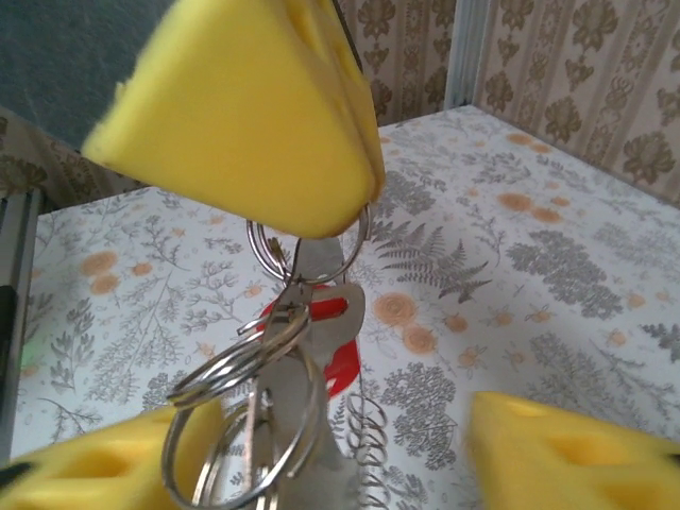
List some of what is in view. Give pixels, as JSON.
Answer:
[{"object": "keyring", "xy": [271, 256]}, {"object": "dangling keys", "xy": [324, 320]}]

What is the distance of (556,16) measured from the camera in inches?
23.65

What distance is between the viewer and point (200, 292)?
41.8 cm

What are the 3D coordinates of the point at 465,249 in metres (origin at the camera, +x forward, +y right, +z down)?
(0.453, 0.134, -0.006)

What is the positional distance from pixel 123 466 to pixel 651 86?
66.6cm

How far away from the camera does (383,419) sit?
0.31 meters

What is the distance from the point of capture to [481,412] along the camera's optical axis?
8.6 centimetres

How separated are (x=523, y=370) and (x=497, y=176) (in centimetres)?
30.8

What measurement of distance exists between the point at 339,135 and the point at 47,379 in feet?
1.31

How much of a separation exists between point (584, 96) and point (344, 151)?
67.9cm

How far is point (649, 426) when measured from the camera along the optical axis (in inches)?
11.73

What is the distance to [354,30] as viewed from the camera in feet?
2.16

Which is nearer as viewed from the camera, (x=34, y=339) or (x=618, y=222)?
(x=34, y=339)

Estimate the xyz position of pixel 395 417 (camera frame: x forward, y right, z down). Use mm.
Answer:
(311, 40, 122)

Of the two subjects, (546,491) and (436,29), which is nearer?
(546,491)

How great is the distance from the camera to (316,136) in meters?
0.06

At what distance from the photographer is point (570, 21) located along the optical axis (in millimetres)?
585

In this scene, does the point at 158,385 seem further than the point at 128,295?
No
